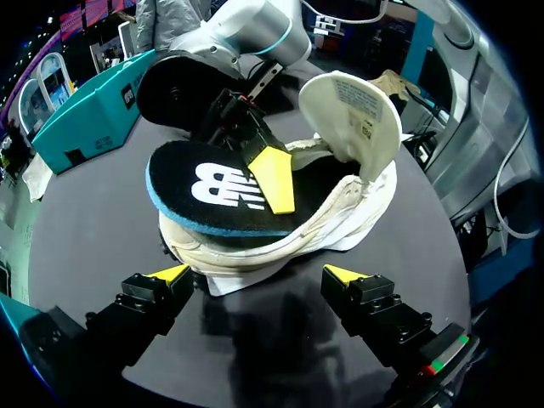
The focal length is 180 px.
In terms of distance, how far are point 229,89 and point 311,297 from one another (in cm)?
21.1

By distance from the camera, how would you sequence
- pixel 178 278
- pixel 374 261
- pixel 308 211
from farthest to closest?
pixel 374 261, pixel 308 211, pixel 178 278

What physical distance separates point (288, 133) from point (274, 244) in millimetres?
239

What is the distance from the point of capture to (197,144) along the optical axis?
3.66 inches

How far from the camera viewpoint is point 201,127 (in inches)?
5.74

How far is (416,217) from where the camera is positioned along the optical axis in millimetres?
219

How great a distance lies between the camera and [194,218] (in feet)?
0.214

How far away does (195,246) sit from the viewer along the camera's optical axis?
0.096 metres

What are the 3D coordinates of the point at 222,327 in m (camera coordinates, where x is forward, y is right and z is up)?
(0.144, -0.043, -0.123)

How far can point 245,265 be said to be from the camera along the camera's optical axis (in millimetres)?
107

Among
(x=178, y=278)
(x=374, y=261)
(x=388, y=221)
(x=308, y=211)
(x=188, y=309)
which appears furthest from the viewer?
(x=388, y=221)

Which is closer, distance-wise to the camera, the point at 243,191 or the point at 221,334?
the point at 243,191

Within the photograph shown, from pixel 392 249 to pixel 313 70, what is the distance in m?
0.660

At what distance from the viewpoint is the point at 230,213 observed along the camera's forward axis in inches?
3.20

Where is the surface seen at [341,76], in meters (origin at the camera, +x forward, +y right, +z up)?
(0.078, 0.044, 0.073)

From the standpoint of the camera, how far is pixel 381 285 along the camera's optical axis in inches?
2.40

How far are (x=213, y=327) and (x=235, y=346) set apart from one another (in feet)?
0.095

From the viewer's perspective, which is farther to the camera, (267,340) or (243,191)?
(267,340)

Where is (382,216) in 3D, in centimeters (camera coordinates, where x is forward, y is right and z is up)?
(21.7, 16.6, -1.8)

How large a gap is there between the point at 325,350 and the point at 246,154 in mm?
200

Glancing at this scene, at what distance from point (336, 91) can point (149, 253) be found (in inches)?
9.47

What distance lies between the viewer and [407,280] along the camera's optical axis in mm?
168

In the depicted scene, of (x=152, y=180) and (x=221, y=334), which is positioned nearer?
(x=152, y=180)
